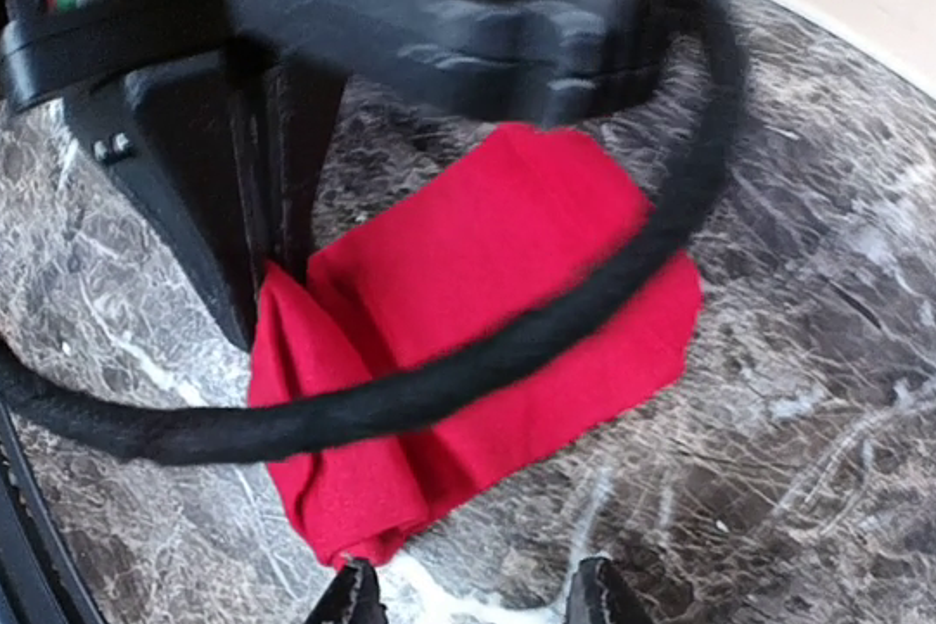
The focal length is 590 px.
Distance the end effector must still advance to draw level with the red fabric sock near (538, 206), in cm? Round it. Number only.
10

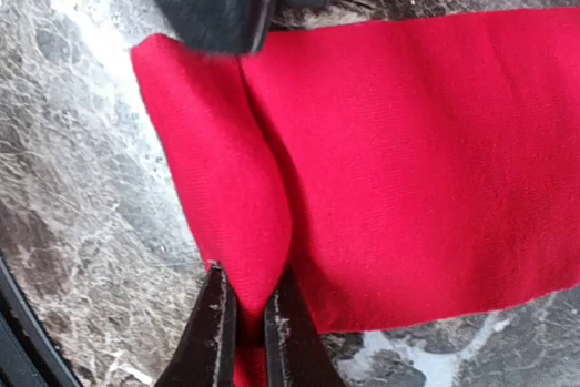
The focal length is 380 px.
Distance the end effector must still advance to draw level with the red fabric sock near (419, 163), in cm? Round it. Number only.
2

